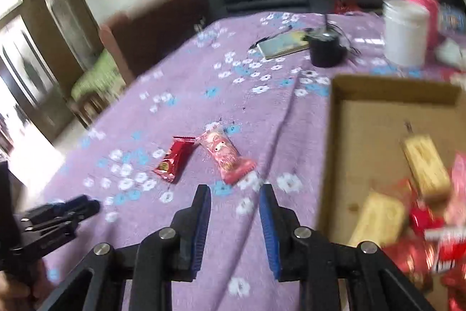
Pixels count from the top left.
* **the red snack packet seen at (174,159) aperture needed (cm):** 3
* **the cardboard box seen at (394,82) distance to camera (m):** 0.22
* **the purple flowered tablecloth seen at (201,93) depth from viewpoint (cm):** 40
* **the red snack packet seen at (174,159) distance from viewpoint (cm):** 28
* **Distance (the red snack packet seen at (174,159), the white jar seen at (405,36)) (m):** 0.40
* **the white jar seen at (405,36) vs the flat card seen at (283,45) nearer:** white jar
